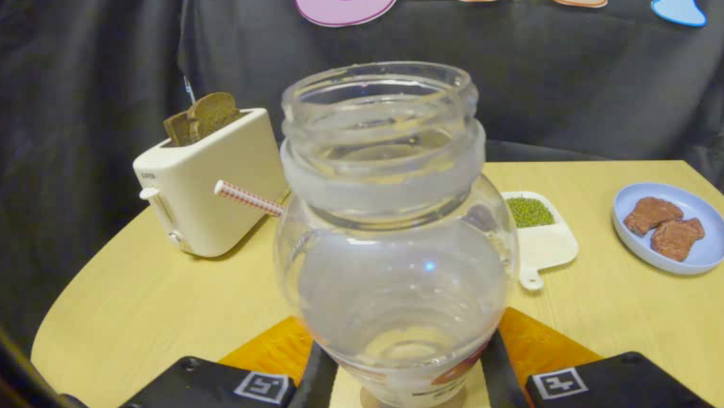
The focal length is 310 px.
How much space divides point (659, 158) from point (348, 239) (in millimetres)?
796

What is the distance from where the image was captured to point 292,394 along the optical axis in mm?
76

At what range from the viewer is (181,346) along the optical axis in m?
0.272

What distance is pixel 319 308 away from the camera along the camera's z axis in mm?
77

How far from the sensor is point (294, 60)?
2.291 ft

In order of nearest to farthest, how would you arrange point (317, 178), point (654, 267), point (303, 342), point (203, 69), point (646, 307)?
point (317, 178), point (303, 342), point (646, 307), point (654, 267), point (203, 69)

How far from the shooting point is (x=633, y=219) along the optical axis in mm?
292

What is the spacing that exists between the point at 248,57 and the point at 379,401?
885 millimetres

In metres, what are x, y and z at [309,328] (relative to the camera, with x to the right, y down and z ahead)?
(-0.016, 0.040, 0.082)

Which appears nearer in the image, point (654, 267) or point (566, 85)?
point (654, 267)

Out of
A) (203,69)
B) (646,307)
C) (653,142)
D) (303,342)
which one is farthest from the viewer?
(203,69)

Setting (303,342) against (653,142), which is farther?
(653,142)

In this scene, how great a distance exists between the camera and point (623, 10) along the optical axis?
0.340 metres

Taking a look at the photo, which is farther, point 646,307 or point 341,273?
point 646,307

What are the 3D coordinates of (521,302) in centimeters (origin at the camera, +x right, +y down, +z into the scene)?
(15.1, 11.5, 26.4)

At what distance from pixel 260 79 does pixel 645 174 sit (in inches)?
36.70

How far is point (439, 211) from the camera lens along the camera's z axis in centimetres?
6.8

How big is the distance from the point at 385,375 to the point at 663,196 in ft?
1.634

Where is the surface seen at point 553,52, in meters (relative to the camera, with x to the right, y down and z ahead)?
(0.379, -0.354, 0.478)

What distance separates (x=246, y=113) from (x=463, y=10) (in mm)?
482

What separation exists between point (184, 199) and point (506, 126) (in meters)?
0.632

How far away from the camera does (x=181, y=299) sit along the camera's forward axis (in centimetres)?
33.7

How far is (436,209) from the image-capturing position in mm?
67
